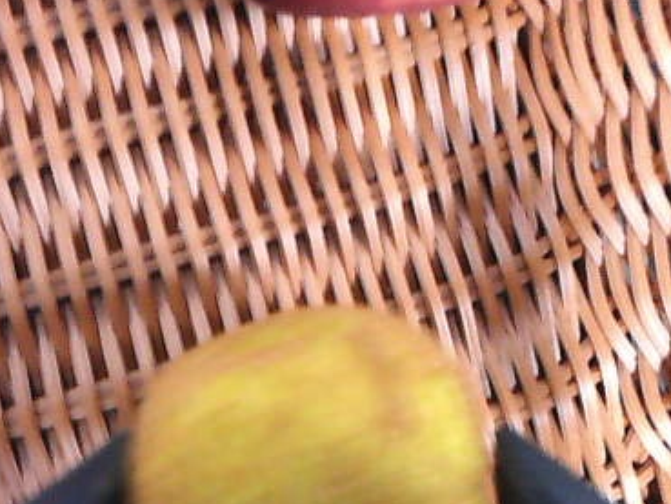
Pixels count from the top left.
* **the spot at pixel (x=580, y=353) vs the spot at pixel (x=179, y=468) nearer camera:** the spot at pixel (x=179, y=468)
* **depth at the spot at pixel (x=579, y=339):** 15.9 cm
* **the spot at pixel (x=580, y=210) distance to camera:** 15.5 cm
* **the spot at pixel (x=2, y=341) depth estimate:** 14.4 cm
